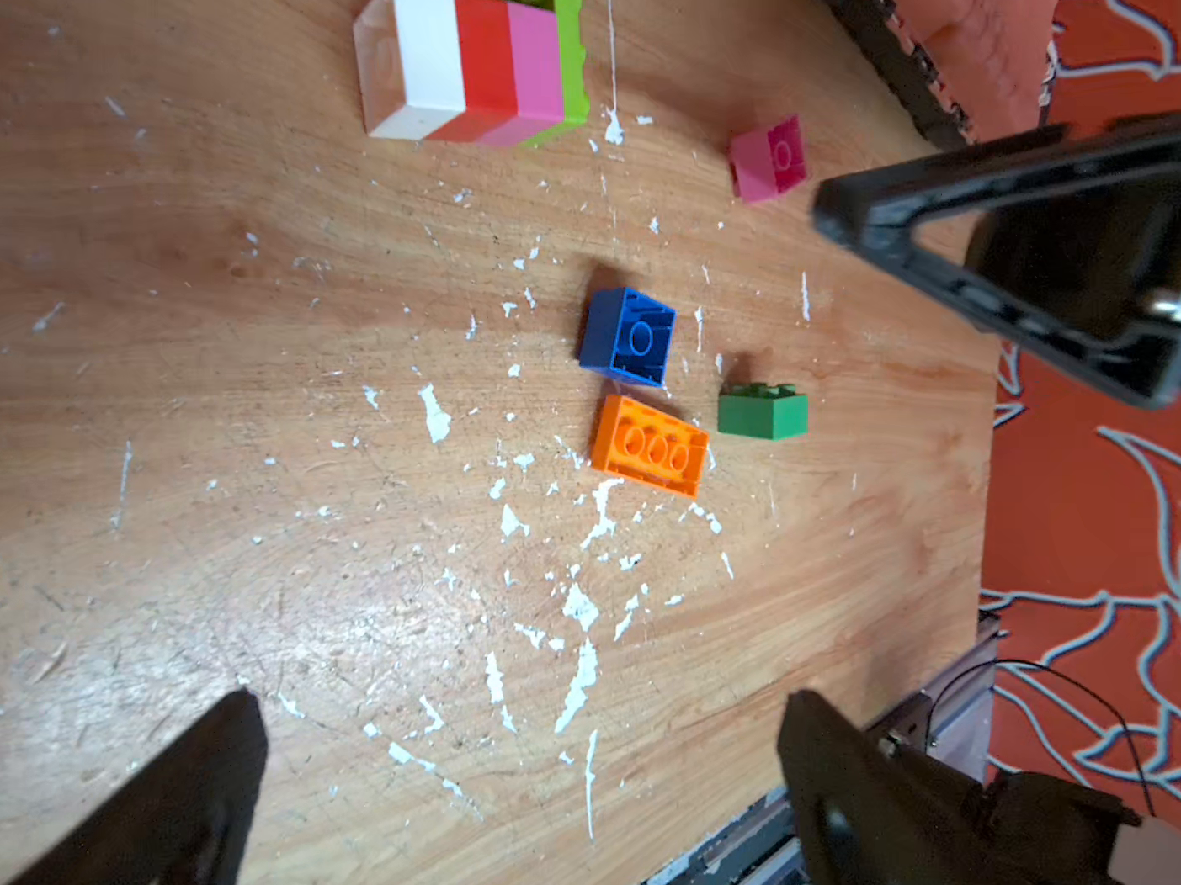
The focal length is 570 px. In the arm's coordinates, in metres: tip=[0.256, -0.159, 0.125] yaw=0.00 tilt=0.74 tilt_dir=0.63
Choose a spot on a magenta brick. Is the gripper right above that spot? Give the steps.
Magenta brick: at (770, 160)
Going straight down, the gripper lands at: (319, 547)
Offset right in the picture ≈ 0.206 m
Offset up in the picture ≈ 0.145 m
Picture right, in the arm's axes = (cos(yaw), sin(yaw)) = (cos(0.00), sin(0.00)) = (1.000, 0.000)
Picture up, in the arm's axes = (-sin(yaw), cos(yaw)) = (0.000, 1.000)
Move = offset right × picture right + offset up × picture up = 0.206 × (1.000, 0.000) + 0.145 × (0.000, 1.000) = (0.206, 0.145) m
Goal = tip + move = (0.256, -0.159) + (0.206, 0.145) = (0.462, -0.014) m
Distance to move = √(0.206² + 0.145²) = 0.252 m
Lined up (within 0.02 m)? 0.252 ≥ 0.02, so no
